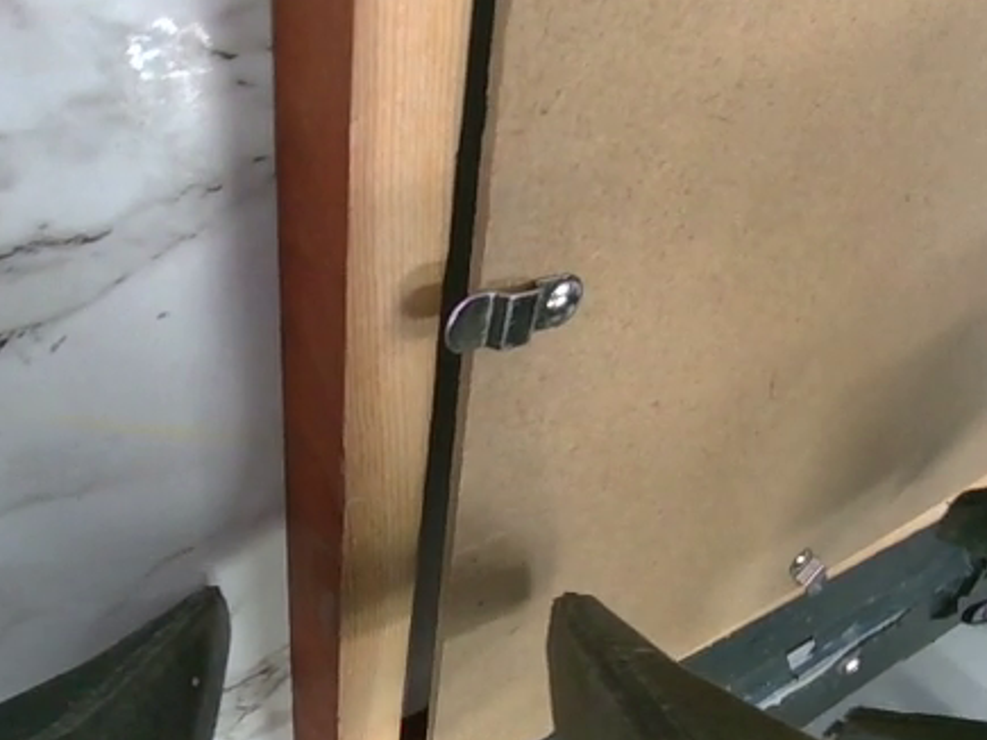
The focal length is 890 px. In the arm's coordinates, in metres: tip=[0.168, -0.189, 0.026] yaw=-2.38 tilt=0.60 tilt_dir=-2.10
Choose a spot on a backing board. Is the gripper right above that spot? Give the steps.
Backing board: at (838, 185)
Going straight down, the gripper lands at: (390, 615)
Gap right in the image ≈ 0.091 m
Gap up in the image ≈ 0.054 m
Image right, in the arm's axes = (cos(yaw), sin(yaw)) = (cos(-2.38), sin(-2.38)) = (-0.724, -0.690)
Image up, in the arm's axes = (-sin(yaw), cos(yaw)) = (0.690, -0.724)
Move = gap right × image right + gap up × image up = 0.091 × (-0.724, -0.690) + 0.054 × (0.690, -0.724) = (-0.029, -0.102) m
New position = tip + move = (0.168, -0.189) + (-0.029, -0.102) = (0.139, -0.291) m
Distance to move = √((-0.029)² + (-0.102)²) = 0.106 m
Lined up (within 0.02 m)? 0.106 ≥ 0.02, so no
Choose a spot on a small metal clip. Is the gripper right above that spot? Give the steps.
Small metal clip: at (491, 321)
Going straight down, the gripper lands at: (390, 615)
Gap right in the image ≈ 0.014 m
Gap up in the image ≈ 0.054 m
Image right, in the arm's axes = (cos(yaw), sin(yaw)) = (cos(-2.38), sin(-2.38)) = (-0.724, -0.690)
Image up, in the arm's axes = (-sin(yaw), cos(yaw)) = (0.690, -0.724)
Move = gap right × image right + gap up × image up = 0.014 × (-0.724, -0.690) + 0.054 × (0.690, -0.724) = (0.027, -0.049) m
New position = tip + move = (0.168, -0.189) + (0.027, -0.049) = (0.195, -0.238) m
Distance to move = √(0.027² + (-0.049)²) = 0.056 m
Lined up (within 0.02 m)? 0.056 ≥ 0.02, so no
